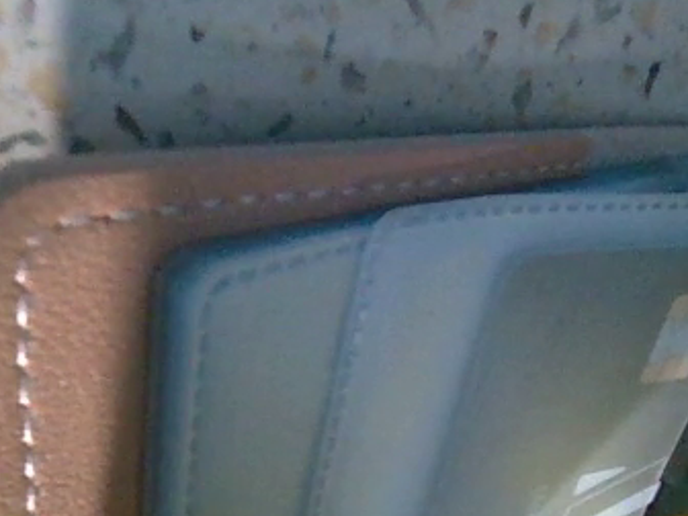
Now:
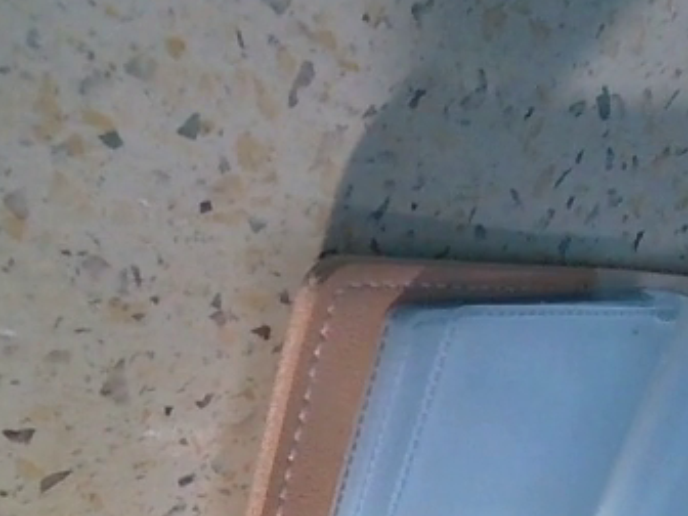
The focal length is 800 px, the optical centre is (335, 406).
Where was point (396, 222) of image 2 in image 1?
[161, 69]
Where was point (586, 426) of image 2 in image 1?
[573, 388]
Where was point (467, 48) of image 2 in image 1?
out of view
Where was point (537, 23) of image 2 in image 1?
out of view
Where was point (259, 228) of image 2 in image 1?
out of view
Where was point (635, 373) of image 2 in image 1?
[650, 298]
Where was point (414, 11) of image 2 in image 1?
out of view
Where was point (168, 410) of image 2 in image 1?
out of view
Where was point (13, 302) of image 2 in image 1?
out of view
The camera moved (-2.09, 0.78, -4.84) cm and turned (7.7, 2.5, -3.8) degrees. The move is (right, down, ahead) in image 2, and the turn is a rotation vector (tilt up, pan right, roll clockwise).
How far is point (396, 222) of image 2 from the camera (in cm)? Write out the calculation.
In image 1: (161, 69)
Lens distortion: small
With the camera's turn undone = (161, 69) rotated by (-7.7, -2.5, 3.8) degrees = (152, 176)
Disparity in x = 152 - 396 = -244 px
Pixels from centre = 152 - 335 = -183 px
Depth = (focal length · move right - pixels from centre · move ahead) / disparity = (800 · (-2.09) - (-183) · (-4.84)) / (-244) = (-1672 - 885.72) / (-244) = -2557.72 / (-244) = 10.5 cm
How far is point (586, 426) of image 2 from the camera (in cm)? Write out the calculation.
In image 1: (573, 388)
Lens distortion: small
With the camera's turn undone = (573, 388) rotated by (-7.7, -2.5, 3.8) degrees = (534, 510)
Disparity in y = 510 - 426 = 84 px
Pixels from centre = 510 - 406 = 104 px
Depth = (focal length · move down - pixels from centre · move ahead) / disparity = (800 · 0.78 - 104 · (-4.84)) / 84 = (624 - (-503.36)) / 84 = 1127.36 / 84 = 13.4 cm
